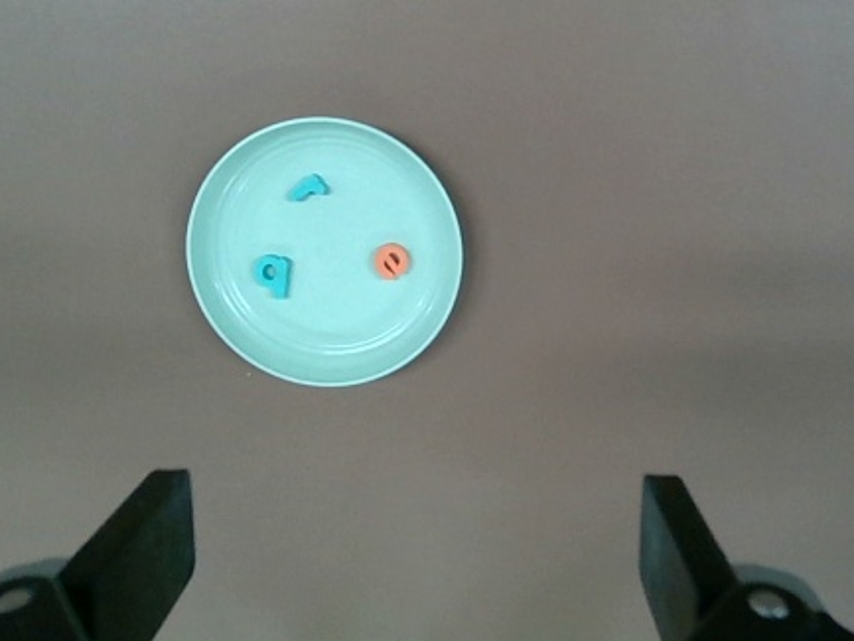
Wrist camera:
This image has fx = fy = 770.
The blue plate at <348, 320>: left or right of the hand?
Answer: With the gripper as reference, the blue plate at <348, 320> sits to the left.
Along the tool's pointing axis, how far past the tip is the blue plate at <348, 320>?
Answer: The approach-axis offset between the TCP and the blue plate at <348, 320> is 411mm.
